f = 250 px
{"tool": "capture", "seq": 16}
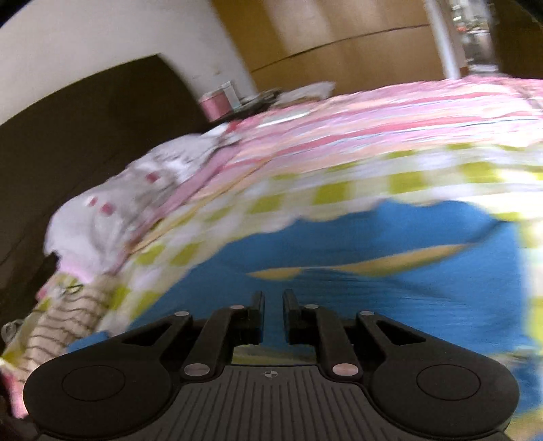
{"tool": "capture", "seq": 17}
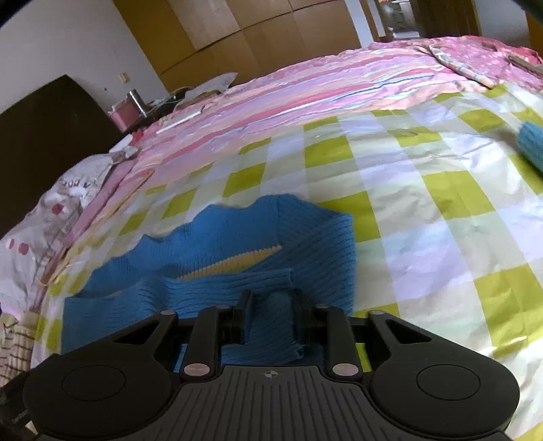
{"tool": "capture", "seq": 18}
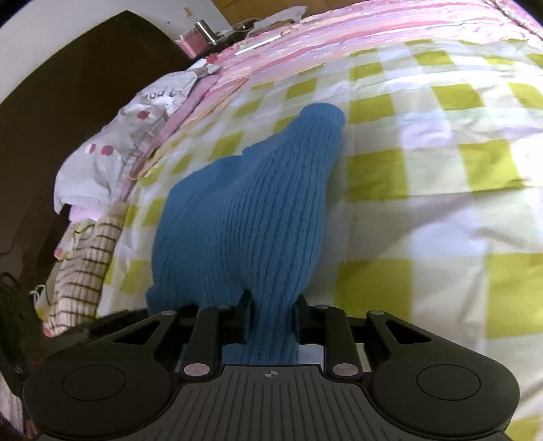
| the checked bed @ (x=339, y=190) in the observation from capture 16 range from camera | 0.362 m |
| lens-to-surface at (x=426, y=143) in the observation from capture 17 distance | 0.231 m |
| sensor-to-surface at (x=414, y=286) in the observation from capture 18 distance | 0.147 m |
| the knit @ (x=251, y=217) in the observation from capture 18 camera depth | 0.152 m |
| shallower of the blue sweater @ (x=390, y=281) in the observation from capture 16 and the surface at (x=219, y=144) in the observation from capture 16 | The blue sweater @ (x=390, y=281) in the observation from capture 16 |
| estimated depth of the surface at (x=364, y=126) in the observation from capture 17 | 0.304 m |
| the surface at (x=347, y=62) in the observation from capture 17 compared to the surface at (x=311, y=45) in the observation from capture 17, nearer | The surface at (x=347, y=62) in the observation from capture 17 |
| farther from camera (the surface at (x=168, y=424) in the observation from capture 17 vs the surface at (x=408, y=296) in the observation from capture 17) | The surface at (x=408, y=296) in the observation from capture 17 |
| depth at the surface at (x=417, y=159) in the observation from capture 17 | 0.221 m |
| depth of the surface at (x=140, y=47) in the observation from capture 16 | 1.013 m |
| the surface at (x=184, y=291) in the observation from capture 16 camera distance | 0.293 m |
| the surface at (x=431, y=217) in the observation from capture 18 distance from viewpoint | 0.162 m |
